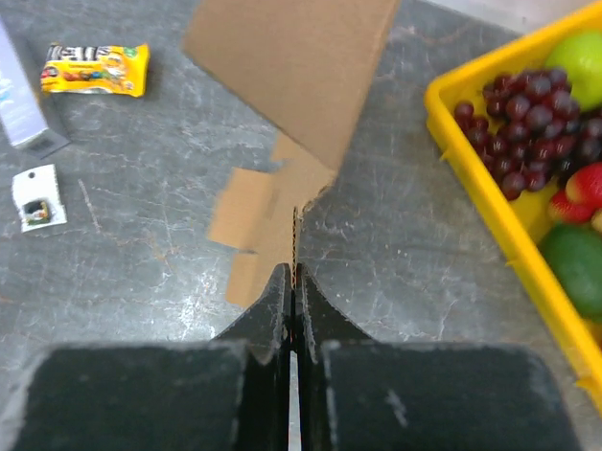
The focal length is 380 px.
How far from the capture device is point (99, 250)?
40.7cm

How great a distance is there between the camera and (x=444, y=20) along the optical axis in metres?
0.438

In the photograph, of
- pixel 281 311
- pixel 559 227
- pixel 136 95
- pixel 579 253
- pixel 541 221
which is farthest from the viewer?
pixel 136 95

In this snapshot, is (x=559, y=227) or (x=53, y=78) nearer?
(x=559, y=227)

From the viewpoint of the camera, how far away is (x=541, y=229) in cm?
38.0

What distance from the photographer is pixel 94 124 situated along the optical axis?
436mm

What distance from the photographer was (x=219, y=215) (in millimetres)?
405

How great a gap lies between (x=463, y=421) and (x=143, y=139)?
18.06 inches

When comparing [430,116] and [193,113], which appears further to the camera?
[193,113]

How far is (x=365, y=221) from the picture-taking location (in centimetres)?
39.6

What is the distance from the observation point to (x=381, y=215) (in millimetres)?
397

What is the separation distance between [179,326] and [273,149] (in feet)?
0.700

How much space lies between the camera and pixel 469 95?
39.1 centimetres

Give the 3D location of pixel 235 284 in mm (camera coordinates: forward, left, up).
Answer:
(391, 68, -62)

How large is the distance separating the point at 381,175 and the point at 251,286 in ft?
0.595

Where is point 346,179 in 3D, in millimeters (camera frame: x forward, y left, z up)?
(406, -49, 50)

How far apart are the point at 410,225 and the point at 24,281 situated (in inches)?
16.66

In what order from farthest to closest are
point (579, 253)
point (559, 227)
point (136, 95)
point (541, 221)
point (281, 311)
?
point (136, 95) > point (541, 221) > point (559, 227) > point (579, 253) > point (281, 311)

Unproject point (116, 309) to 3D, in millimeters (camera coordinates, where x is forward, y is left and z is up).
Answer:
(393, 196, -89)

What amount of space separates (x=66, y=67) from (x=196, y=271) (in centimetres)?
27.5

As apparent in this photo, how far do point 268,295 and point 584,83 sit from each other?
0.402 meters

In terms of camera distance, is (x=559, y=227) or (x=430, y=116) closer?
(x=559, y=227)

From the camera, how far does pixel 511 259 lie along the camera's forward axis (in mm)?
369
